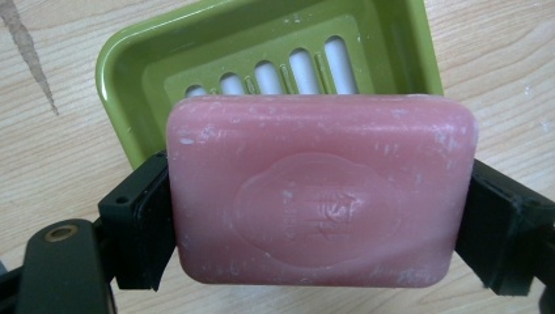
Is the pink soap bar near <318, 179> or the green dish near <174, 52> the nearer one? pink soap bar
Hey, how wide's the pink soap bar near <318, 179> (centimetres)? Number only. 4.8
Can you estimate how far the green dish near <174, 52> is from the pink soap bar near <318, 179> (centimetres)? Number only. 9.3
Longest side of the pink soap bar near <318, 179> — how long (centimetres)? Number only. 7.1
